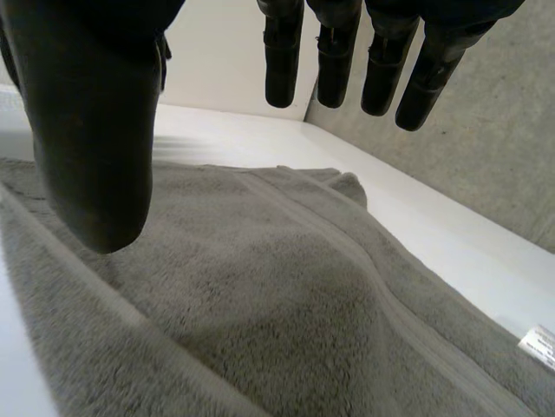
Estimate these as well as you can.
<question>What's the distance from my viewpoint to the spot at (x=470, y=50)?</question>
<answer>approximately 58.2 centimetres</answer>
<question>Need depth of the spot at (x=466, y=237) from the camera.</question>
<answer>approximately 47.9 centimetres</answer>
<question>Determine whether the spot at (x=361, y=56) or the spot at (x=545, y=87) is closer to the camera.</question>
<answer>the spot at (x=545, y=87)</answer>
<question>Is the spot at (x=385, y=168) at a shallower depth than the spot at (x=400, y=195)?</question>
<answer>no</answer>
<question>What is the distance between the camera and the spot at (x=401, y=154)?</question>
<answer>approximately 69.6 centimetres</answer>
